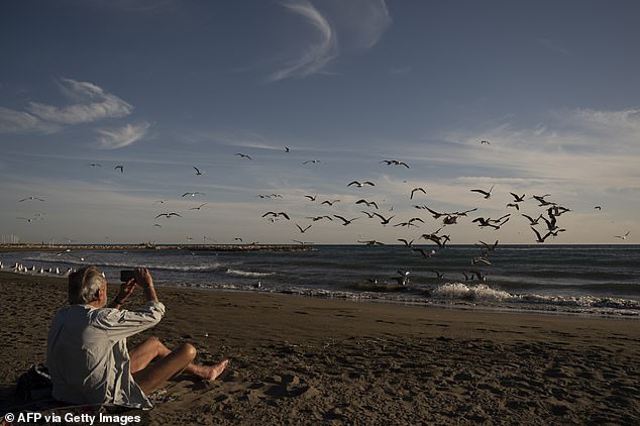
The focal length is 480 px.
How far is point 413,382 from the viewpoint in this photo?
5.55 metres

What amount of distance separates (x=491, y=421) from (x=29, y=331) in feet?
23.7

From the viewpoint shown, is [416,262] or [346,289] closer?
[346,289]

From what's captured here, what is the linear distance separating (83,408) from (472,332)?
7.76 m

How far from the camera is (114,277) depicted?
27.2m

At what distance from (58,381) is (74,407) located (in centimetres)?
24

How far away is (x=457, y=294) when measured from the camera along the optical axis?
63.4 feet

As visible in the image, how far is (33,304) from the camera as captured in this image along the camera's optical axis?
11773 mm

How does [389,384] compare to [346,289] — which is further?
[346,289]

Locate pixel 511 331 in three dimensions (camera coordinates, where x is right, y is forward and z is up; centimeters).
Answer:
(396, 1003, -246)

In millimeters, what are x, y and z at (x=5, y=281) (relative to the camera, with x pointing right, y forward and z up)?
(-13320, 20516, -2886)

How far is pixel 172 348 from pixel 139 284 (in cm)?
389

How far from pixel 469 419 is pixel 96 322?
3331 millimetres

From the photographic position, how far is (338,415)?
174 inches

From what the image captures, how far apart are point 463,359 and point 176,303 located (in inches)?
356

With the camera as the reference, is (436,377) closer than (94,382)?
No

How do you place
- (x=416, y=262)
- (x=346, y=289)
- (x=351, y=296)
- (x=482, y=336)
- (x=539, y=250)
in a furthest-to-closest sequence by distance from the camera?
1. (x=539, y=250)
2. (x=416, y=262)
3. (x=346, y=289)
4. (x=351, y=296)
5. (x=482, y=336)

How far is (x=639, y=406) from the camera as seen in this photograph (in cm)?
492

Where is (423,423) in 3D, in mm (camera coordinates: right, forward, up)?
(920, 4305, -1871)

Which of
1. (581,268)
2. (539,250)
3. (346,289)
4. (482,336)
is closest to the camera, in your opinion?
(482,336)

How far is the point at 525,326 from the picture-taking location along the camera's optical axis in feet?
35.9

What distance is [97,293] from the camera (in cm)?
372

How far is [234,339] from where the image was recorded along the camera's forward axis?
812cm
